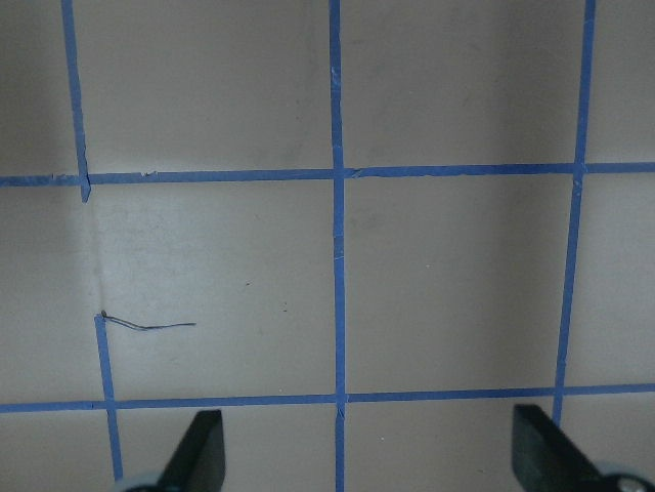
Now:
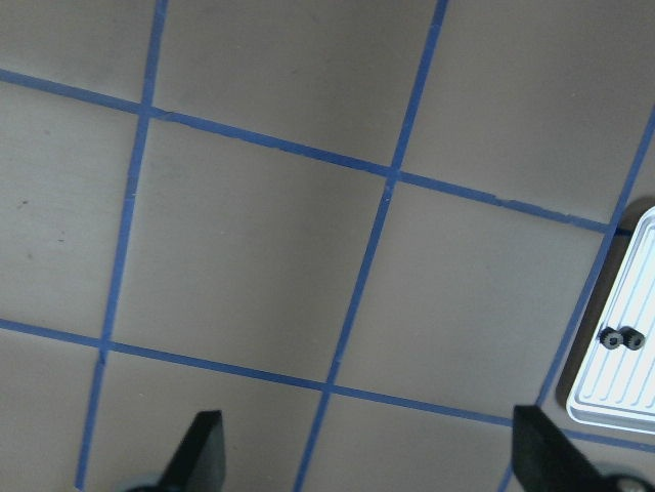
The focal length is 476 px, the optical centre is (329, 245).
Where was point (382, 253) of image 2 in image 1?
[584, 246]
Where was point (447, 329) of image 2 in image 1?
out of view
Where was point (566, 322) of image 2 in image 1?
out of view
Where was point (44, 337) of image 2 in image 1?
[284, 404]
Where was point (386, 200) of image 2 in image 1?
[577, 194]
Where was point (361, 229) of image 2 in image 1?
[559, 228]
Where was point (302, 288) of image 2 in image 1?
[513, 300]
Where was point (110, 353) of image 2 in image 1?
[346, 405]
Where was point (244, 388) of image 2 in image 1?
[476, 411]
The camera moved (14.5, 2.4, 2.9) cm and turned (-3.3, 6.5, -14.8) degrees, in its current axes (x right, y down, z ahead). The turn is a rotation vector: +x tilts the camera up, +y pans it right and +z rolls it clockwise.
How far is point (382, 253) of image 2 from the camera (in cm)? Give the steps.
In image 1: (584, 246)
Lens distortion: small
With the camera's turn undone = (584, 246) rotated by (3.3, -6.5, 14.8) degrees = (514, 274)
Shift in x = 514 - 382 = 132 px
Pixels from centre = 514 - 329 = 185 px
Depth = (focal length × move right - pixels from centre × move ahead) / shift = (476 × 14.5 - 185 × 2.9) / 132 = (6902 - 536.5) / 132 = 6365.5 / 132 = 48.2 cm
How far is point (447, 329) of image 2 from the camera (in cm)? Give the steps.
In image 1: out of view, so can't triangulate
Depth by eye ≈ 50.9 cm
